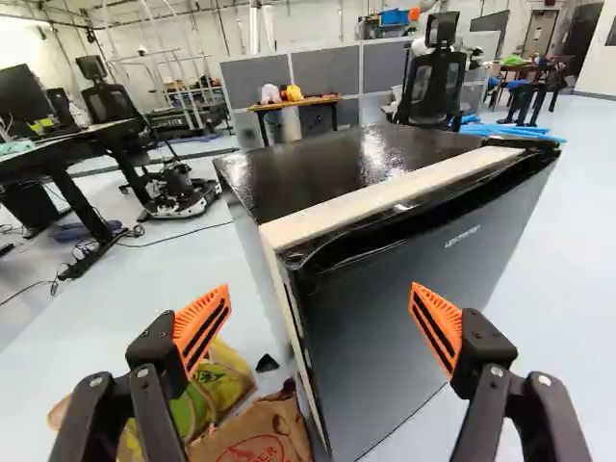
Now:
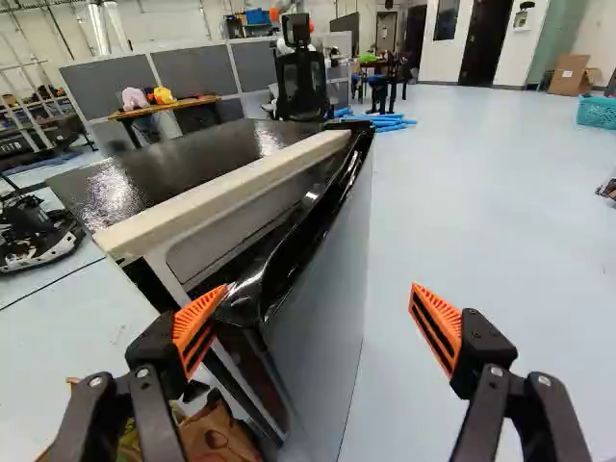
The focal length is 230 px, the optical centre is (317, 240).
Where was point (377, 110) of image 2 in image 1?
[514, 120]
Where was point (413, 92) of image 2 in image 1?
[564, 104]
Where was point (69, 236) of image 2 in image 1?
[202, 201]
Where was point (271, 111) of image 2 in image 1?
[391, 113]
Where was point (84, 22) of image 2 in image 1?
[242, 23]
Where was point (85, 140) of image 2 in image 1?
[226, 124]
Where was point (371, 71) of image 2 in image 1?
[511, 76]
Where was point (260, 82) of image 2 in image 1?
[384, 83]
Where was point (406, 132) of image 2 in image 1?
hidden
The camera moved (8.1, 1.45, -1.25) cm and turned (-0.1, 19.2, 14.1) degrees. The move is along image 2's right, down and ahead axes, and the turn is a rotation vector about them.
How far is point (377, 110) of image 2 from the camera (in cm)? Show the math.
Same point in image 1: (514, 120)
Lens distortion: small
With the camera's turn undone = (514, 120) rotated by (0.1, -19.2, -14.1) degrees = (381, 111)
Disparity in x = 381 − 377 = 4 px, too small to triangulate
Depth ≈ 377.3 cm
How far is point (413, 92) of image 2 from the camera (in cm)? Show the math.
Same point in image 1: (564, 104)
Lens distortion: too large to triangulate
Depth ≈ 578.2 cm
